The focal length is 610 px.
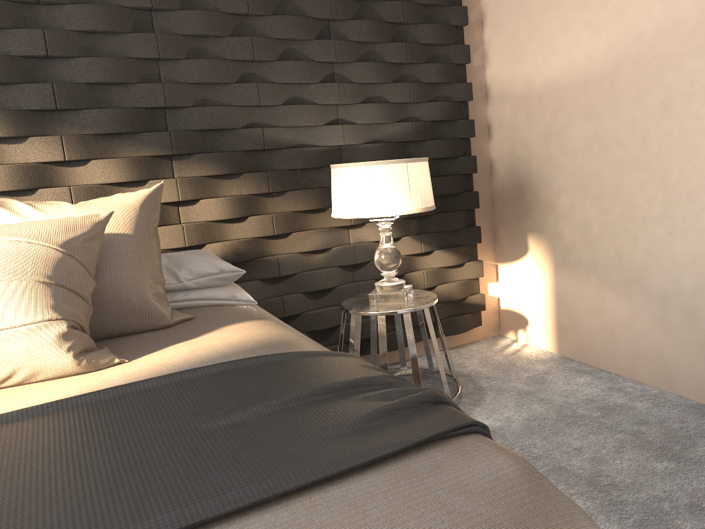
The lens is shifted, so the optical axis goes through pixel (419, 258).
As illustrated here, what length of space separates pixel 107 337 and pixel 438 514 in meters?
1.37

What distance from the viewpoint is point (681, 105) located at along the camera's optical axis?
242cm

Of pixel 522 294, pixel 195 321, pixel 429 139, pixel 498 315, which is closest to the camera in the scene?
pixel 195 321

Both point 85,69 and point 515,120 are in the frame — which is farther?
point 515,120

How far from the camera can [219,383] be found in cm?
135

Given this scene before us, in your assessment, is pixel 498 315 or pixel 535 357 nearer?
pixel 535 357

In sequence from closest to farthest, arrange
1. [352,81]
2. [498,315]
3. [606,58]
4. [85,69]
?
[85,69]
[606,58]
[352,81]
[498,315]

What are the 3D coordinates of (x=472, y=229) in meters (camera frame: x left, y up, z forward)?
(-0.30, 0.16, 3.44)

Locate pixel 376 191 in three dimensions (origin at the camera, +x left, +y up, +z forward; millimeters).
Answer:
(172, 275, 2473)

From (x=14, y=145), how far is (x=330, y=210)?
1.32m

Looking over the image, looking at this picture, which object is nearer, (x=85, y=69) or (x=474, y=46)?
(x=85, y=69)

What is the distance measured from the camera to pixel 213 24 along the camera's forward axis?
2613mm

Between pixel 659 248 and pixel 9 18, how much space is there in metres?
2.72

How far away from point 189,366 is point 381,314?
1.10 meters

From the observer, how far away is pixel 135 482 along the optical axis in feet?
3.14

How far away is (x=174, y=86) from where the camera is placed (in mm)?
2560

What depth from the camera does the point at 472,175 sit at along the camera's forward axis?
3.45 meters

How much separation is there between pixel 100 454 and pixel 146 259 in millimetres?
1038

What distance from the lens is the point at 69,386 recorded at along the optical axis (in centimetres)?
147

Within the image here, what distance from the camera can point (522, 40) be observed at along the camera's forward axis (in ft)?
10.4

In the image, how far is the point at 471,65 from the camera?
11.3 feet

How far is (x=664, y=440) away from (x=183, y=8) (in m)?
2.60

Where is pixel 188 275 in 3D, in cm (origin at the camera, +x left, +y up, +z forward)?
(86, -6, 225)
